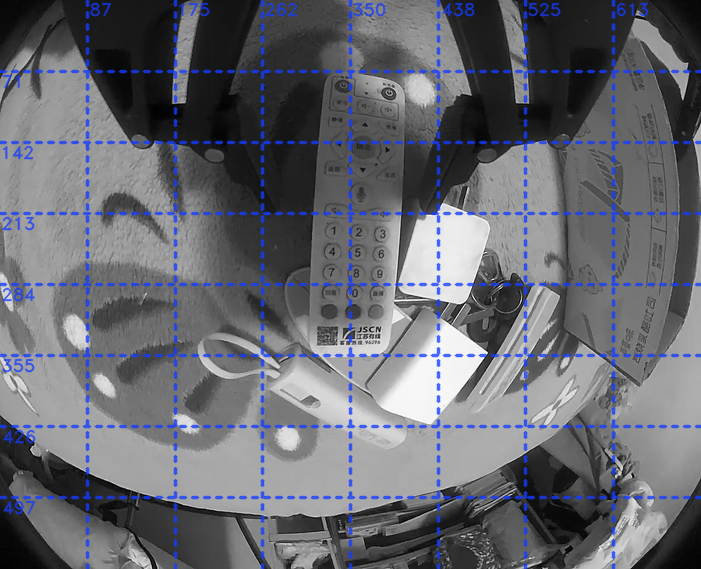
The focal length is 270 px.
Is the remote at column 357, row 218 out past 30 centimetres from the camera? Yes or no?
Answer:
No.
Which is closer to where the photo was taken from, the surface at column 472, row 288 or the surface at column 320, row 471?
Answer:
The surface at column 472, row 288.
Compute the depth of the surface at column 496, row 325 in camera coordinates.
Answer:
17.8 centimetres.
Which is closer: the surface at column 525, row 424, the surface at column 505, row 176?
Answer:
The surface at column 505, row 176.
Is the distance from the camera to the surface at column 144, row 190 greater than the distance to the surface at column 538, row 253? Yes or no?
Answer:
No.
